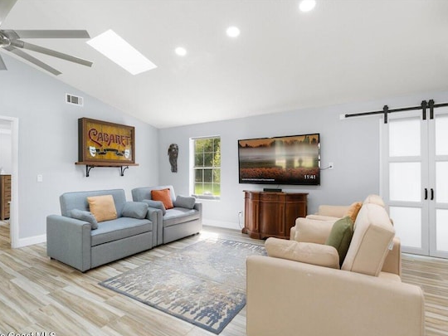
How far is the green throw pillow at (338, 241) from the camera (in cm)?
171.3
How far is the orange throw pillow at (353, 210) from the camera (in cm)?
244.3
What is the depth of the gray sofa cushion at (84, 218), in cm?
309.2
